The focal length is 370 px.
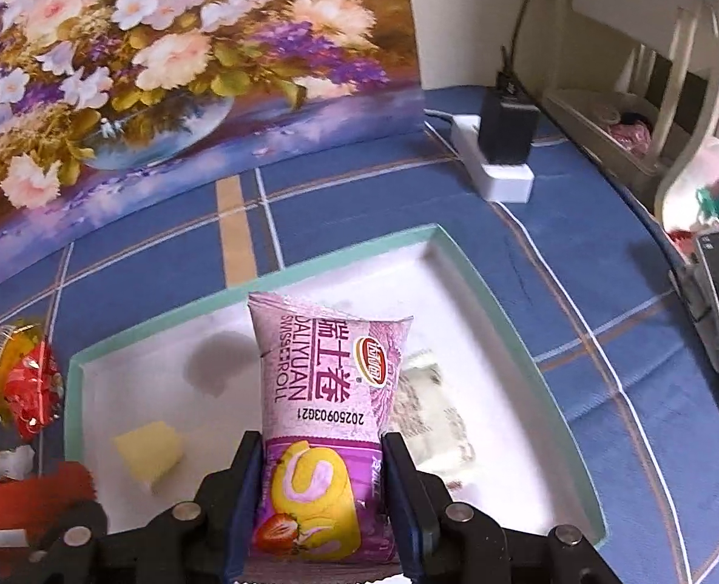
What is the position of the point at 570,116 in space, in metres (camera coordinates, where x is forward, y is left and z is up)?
(0.448, -0.316, 0.270)

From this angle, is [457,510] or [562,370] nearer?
[457,510]

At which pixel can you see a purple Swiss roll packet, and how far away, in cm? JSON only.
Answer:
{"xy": [329, 401], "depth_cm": 10.6}

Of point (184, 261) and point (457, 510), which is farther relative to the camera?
point (184, 261)

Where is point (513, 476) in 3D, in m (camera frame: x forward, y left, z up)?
(0.185, -0.093, -0.103)

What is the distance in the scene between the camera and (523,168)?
0.311 m

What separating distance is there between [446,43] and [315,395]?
52.0cm

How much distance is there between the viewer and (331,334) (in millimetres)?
123

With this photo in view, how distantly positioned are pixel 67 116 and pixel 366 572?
43.1 cm

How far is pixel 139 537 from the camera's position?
5.8 centimetres

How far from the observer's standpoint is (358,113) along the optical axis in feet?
1.210

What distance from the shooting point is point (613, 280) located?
0.268 m

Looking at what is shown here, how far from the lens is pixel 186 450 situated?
201 mm

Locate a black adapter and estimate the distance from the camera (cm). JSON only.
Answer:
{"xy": [500, 147], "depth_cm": 29.4}

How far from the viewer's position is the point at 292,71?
1.049ft

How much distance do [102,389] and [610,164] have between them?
586 millimetres

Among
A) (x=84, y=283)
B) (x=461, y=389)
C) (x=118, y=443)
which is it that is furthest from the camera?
(x=84, y=283)

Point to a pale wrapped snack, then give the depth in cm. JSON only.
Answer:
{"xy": [426, 413], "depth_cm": 19.2}

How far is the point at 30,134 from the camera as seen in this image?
0.248m

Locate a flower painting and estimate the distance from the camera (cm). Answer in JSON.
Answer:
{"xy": [142, 74], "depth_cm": 26.9}

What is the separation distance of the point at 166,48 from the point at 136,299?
24.3cm
